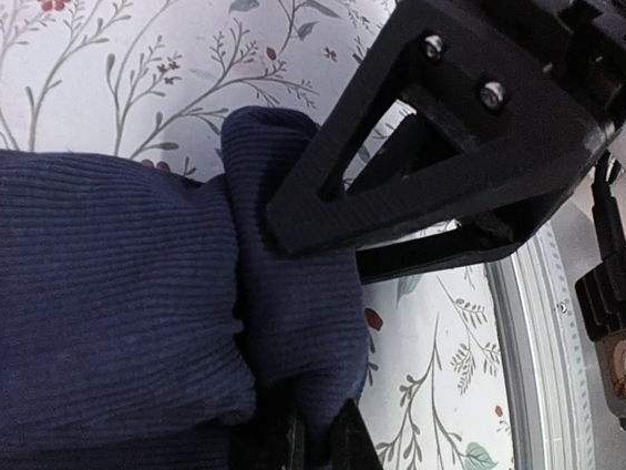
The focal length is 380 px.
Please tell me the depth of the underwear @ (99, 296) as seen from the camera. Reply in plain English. Maybe 2.7 inches.
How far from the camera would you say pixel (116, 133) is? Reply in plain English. Somewhere near 4.1 inches.
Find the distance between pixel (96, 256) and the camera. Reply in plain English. Close to 2.8 inches.
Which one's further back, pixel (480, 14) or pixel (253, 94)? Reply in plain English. It's pixel (253, 94).
